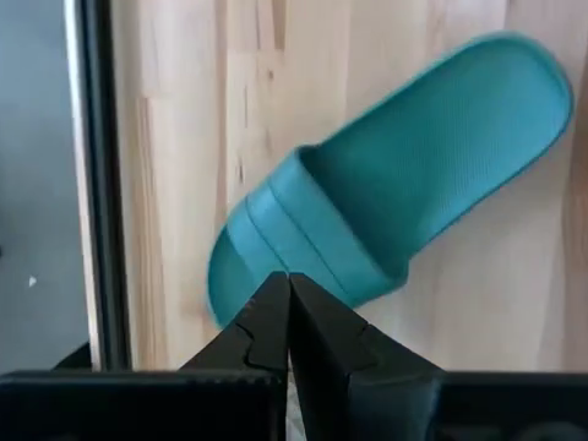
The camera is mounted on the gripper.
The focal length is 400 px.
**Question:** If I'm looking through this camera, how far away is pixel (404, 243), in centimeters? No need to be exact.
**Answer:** 25 cm

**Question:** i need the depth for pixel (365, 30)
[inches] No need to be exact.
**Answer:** 10 in

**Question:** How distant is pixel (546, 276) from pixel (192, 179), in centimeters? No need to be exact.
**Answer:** 25 cm

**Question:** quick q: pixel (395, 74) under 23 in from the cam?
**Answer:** yes

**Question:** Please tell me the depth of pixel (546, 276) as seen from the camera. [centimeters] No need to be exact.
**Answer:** 27 cm

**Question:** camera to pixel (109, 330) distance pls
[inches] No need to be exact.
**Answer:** 13 in

